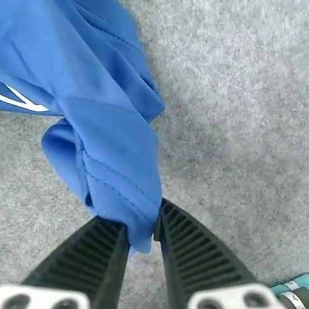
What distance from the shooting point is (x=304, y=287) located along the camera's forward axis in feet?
0.926

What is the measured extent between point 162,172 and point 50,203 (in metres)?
0.096

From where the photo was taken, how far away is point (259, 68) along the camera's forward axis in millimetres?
247

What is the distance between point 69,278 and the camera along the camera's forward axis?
84 mm

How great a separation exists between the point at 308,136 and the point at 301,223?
8.8cm

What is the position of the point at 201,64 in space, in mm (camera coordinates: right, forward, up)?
(39, 239, 74)

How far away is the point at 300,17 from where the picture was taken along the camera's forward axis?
244 millimetres

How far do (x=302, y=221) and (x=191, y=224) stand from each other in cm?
22.3

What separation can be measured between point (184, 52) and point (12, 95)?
13.2 centimetres

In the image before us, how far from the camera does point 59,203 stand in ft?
0.799

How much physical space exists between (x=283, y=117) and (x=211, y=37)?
0.317 feet

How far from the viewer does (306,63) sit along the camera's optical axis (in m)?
0.253

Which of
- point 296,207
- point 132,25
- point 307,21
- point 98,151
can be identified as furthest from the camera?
point 296,207

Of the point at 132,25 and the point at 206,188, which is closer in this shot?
the point at 132,25

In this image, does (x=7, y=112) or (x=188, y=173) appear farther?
(x=188, y=173)

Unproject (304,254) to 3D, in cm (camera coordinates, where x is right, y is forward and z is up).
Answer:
(15.5, 29.4, -10.4)

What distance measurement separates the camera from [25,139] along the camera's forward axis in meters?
0.229

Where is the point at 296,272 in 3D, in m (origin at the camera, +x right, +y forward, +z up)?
(0.149, 0.297, -0.123)

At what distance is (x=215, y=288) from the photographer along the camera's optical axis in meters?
0.080

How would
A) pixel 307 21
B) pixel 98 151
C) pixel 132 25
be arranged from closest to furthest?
pixel 98 151, pixel 132 25, pixel 307 21

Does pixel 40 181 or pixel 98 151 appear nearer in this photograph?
pixel 98 151

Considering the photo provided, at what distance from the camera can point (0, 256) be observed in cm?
24.5

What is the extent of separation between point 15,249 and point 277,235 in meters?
0.240
